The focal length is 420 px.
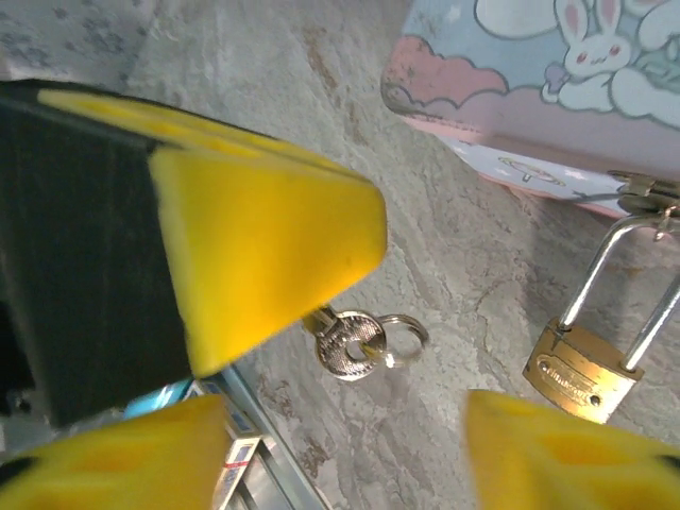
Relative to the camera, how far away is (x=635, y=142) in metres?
0.09

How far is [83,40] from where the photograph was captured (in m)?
0.51

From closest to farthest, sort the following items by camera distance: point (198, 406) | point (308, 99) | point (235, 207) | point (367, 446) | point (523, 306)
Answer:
point (235, 207), point (198, 406), point (523, 306), point (367, 446), point (308, 99)

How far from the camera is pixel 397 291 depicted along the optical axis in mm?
207

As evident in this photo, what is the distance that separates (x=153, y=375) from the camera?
0.07 meters

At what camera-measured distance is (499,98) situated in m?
0.11

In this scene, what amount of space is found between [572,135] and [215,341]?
0.297ft

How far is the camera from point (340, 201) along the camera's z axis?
2.79 inches

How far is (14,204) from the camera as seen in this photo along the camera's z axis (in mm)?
60

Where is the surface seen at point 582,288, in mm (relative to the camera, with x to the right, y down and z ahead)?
(77, 10, 131)

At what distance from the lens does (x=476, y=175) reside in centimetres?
19.2

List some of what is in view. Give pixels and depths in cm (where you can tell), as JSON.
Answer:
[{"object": "marble tabletop", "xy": [446, 213], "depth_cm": 19.8}, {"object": "pastel cartoon tin", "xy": [553, 74], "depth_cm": 10.2}, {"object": "small silvery key", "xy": [345, 345]}]

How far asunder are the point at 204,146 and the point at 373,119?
0.19 metres

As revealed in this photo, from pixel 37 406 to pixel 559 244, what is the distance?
169 millimetres

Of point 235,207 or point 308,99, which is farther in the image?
point 308,99

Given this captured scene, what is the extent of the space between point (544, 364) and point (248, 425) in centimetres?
17.8

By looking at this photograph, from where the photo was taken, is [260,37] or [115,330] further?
[260,37]

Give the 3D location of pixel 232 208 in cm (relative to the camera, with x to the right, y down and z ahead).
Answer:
(-1.6, -0.7, 6.0)
